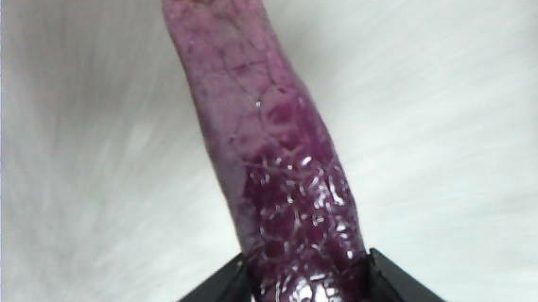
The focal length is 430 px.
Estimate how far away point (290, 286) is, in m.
0.105
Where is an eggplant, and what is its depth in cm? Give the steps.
Pixel: (278, 169)
Opposite edges: (223, 192), (337, 157)
Size in the image = sqrt((337 - 223)**2 + (192 - 157)**2) = 119 px
Physical size ~ 3.2 cm
Depth = focal length * physical size / size in the image = 430 * 3.2 / 119 = 11.6 cm
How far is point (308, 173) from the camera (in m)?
0.108
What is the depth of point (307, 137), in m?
0.110
